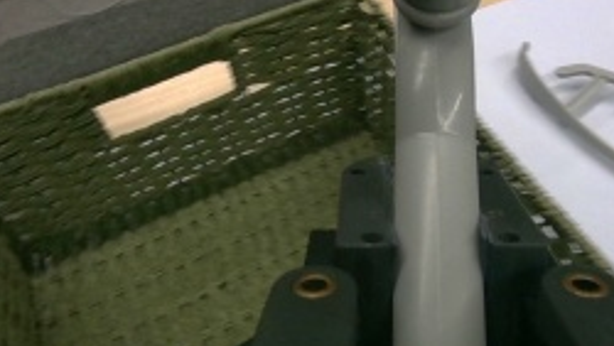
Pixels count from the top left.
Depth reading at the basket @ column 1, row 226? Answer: About 33.7 centimetres.
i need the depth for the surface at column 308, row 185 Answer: About 38.4 centimetres.
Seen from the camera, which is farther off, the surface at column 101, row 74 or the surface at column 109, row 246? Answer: The surface at column 109, row 246.
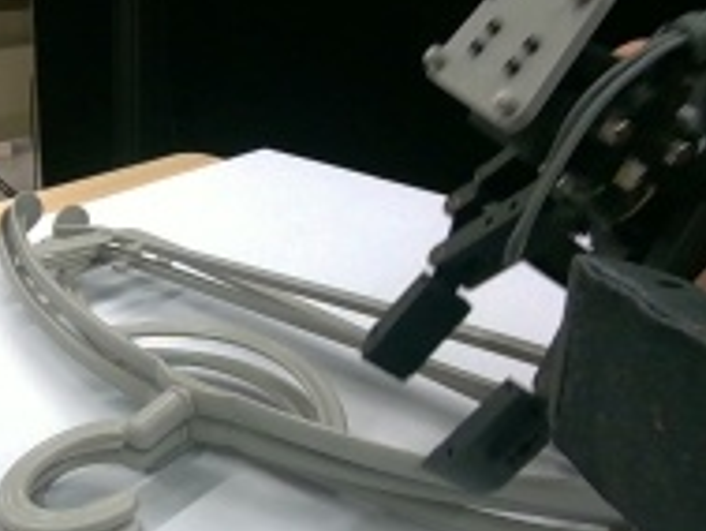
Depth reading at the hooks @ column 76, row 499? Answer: About 29.4 centimetres.
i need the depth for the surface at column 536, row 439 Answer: About 25.9 centimetres.
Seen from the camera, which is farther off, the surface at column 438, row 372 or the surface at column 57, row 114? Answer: The surface at column 57, row 114.
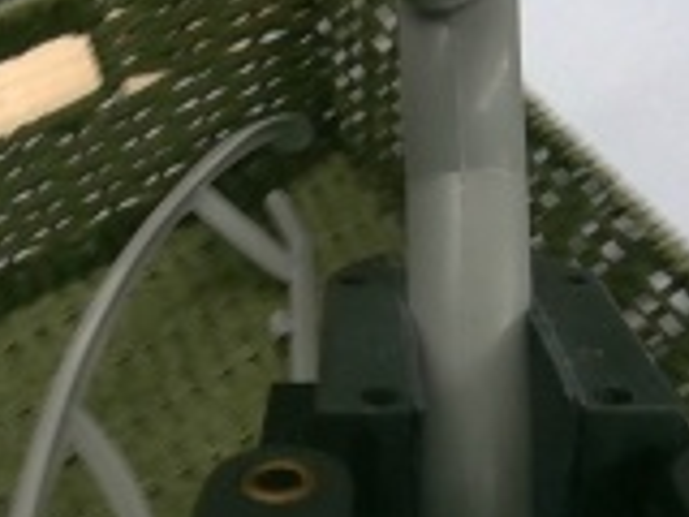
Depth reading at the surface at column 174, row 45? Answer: About 33.9 centimetres.
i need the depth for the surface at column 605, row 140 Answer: About 41.4 centimetres.
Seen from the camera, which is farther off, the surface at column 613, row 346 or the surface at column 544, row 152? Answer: The surface at column 544, row 152.
